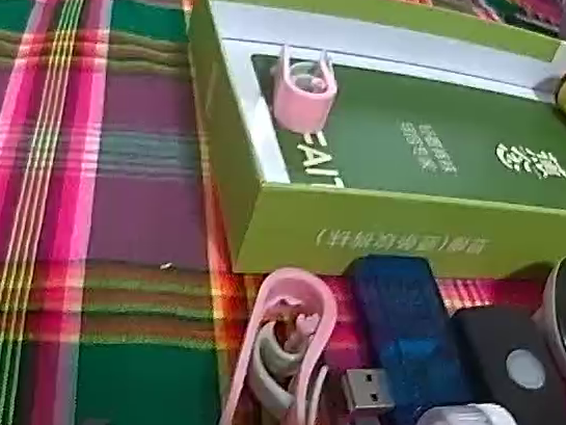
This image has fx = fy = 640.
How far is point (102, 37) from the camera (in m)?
0.264
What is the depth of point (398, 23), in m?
0.286
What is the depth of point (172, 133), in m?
0.231
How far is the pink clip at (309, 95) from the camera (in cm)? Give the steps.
Physical size ≈ 2.4 cm
Endpoints: (273, 86), (333, 102)
Size in the image = √((333 - 273)² + (102 - 86)²) = 62 px
Depth = focal length · physical size / size in the image = 640 · 2.4 / 62 = 24.8 cm
